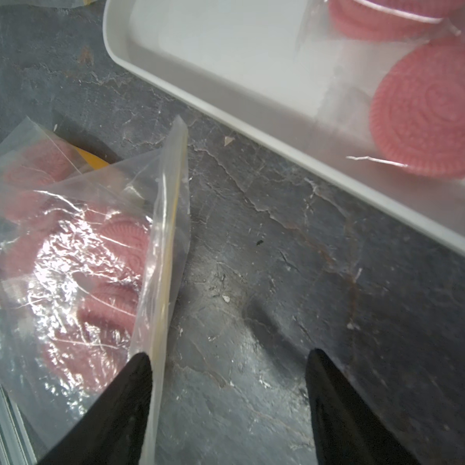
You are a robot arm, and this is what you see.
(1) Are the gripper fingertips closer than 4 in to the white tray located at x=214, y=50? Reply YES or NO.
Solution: NO
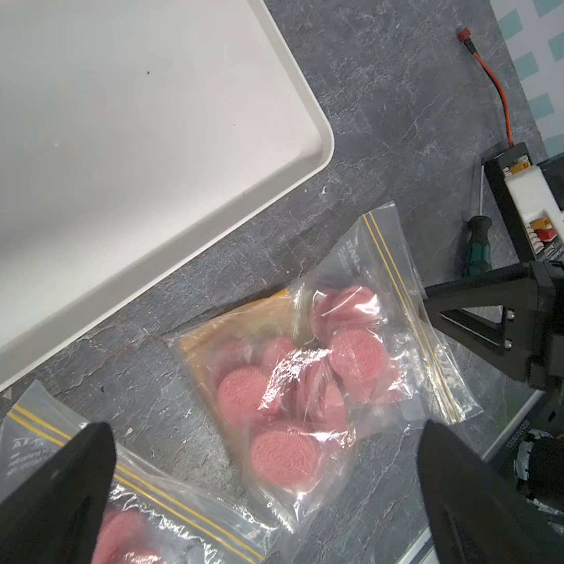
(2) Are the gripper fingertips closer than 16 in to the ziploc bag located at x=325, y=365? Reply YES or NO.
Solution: YES
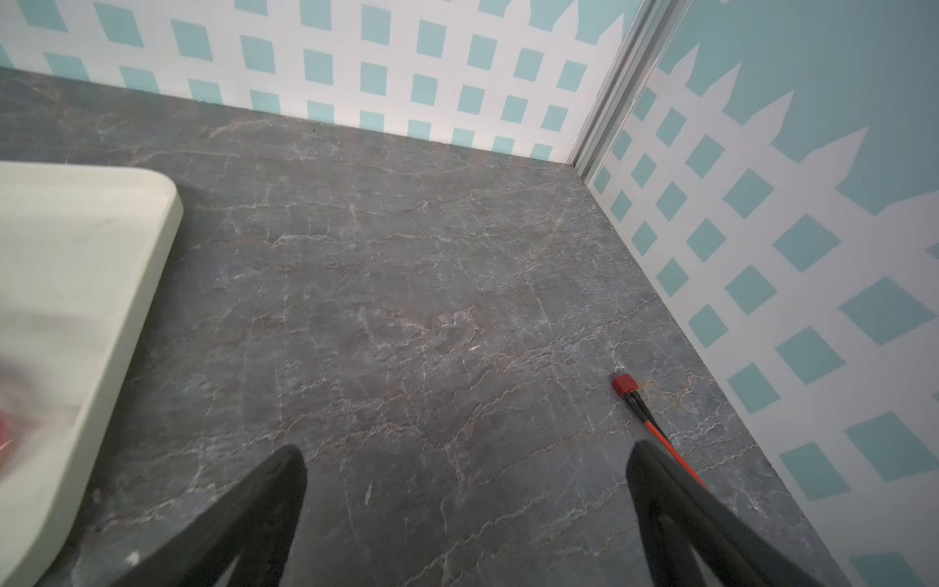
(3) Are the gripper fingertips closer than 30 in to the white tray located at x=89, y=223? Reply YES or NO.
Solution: YES
